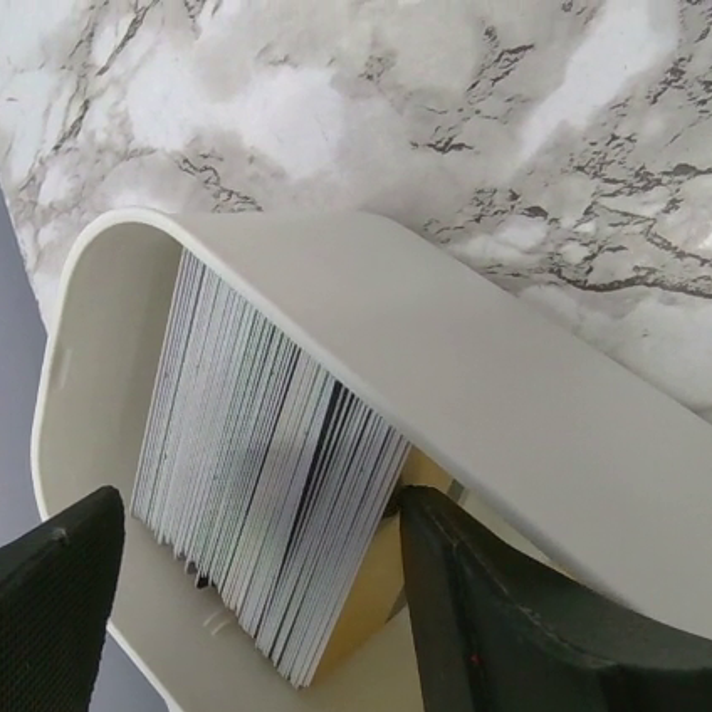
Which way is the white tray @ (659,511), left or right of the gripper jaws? right
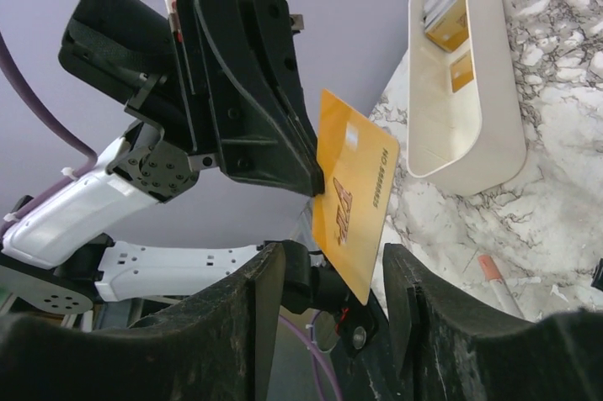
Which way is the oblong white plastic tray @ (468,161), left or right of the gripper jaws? right
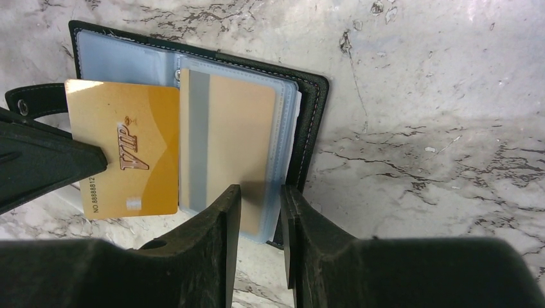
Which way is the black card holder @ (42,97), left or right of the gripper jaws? left
